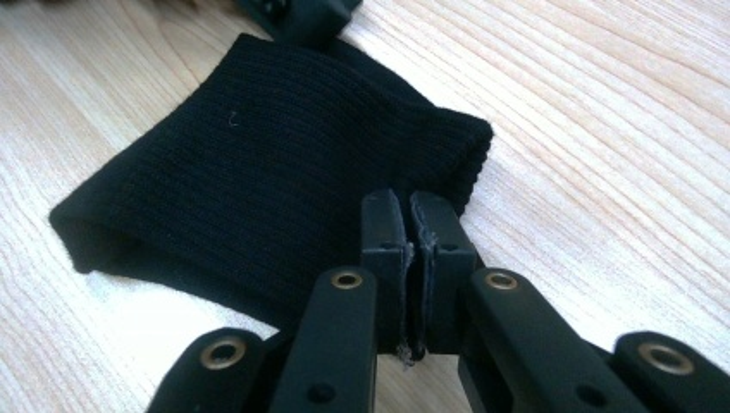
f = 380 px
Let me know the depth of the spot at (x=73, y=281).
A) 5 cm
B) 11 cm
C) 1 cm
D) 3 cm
B)
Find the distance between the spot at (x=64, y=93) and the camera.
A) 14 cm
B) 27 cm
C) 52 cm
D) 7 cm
A)
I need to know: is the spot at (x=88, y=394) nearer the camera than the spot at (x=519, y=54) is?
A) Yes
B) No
A)
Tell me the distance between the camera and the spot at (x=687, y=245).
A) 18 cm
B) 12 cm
B)
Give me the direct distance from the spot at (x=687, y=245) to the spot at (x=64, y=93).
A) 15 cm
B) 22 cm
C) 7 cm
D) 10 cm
B)
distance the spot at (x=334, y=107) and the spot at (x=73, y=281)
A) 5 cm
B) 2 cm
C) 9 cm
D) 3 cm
C)
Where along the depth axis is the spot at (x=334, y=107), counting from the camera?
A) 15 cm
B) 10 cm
B)
